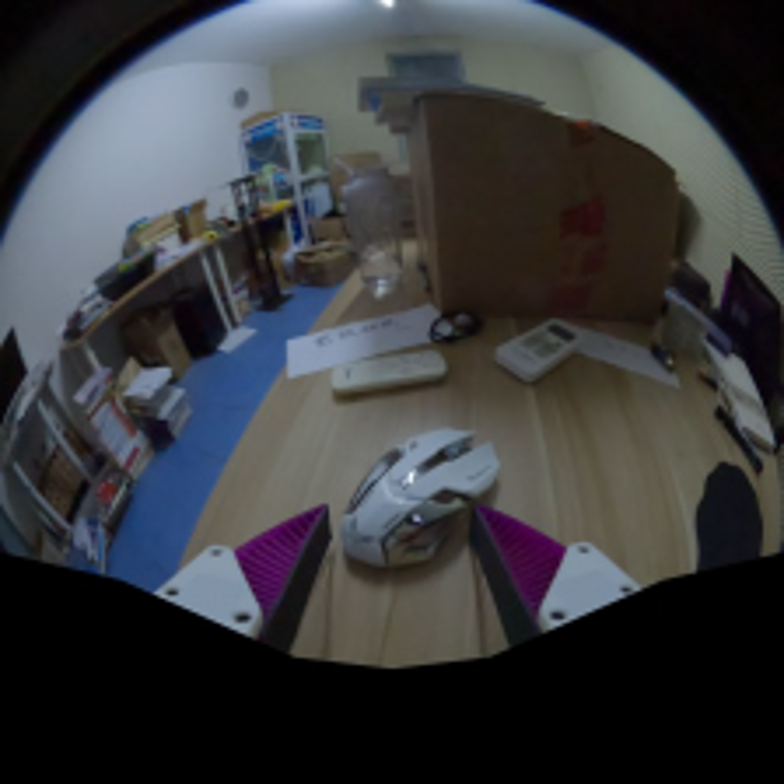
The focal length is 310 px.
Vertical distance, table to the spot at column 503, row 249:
10 cm
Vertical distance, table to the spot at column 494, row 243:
11 cm
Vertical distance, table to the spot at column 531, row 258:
9 cm
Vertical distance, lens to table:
21 cm
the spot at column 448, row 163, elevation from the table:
21 cm
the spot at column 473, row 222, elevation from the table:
14 cm
